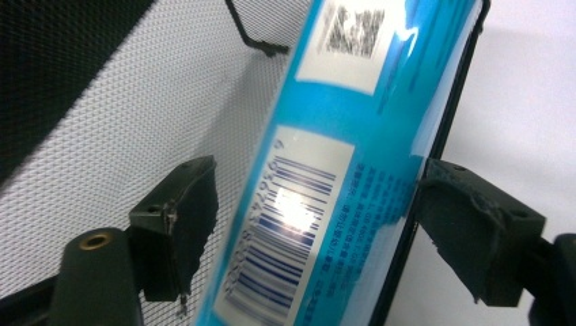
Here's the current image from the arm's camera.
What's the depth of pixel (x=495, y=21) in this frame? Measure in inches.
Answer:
Roughly 9 in
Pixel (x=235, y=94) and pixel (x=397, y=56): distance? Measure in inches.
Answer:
Roughly 8 in
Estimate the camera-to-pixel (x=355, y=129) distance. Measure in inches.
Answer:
Roughly 3 in
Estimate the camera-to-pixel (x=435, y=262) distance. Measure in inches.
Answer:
Roughly 7 in
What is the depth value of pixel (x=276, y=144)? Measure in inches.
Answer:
Roughly 3 in
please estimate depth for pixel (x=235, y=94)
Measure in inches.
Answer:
Roughly 10 in
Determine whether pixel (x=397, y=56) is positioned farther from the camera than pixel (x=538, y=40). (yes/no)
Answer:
No
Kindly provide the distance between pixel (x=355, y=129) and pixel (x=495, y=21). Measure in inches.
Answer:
Roughly 9 in
